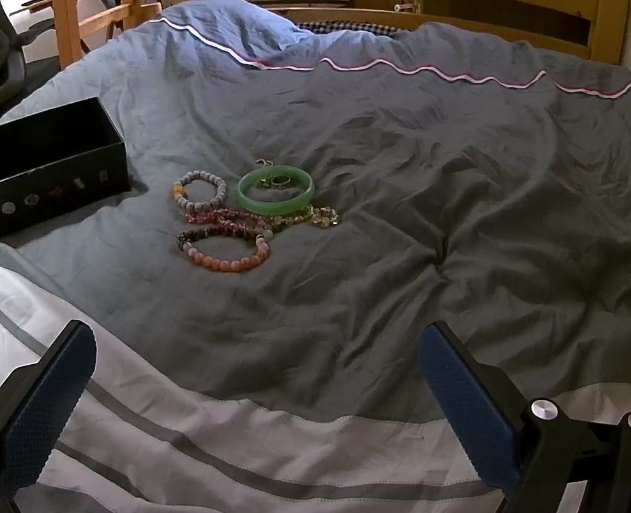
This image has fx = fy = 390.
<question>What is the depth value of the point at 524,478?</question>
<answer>The point at 524,478 appears at a camera distance of 2.1 inches.</answer>
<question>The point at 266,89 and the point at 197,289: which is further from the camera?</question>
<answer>Seen from the camera, of the point at 266,89 and the point at 197,289 the further one is the point at 266,89.</answer>
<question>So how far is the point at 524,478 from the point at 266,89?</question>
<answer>The point at 524,478 and the point at 266,89 are 21.6 inches apart.</answer>
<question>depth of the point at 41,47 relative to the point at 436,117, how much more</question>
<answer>Compared with the point at 436,117, the point at 41,47 is farther from the lens by 52.1 inches.</answer>
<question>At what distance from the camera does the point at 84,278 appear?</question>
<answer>From where the picture was taken, the point at 84,278 is about 11.3 inches away.</answer>
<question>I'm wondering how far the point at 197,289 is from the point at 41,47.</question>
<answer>The actual distance between the point at 41,47 and the point at 197,289 is close to 100.8 inches.</answer>
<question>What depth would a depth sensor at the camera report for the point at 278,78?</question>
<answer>The photo places the point at 278,78 at a depth of 21.5 inches.</answer>
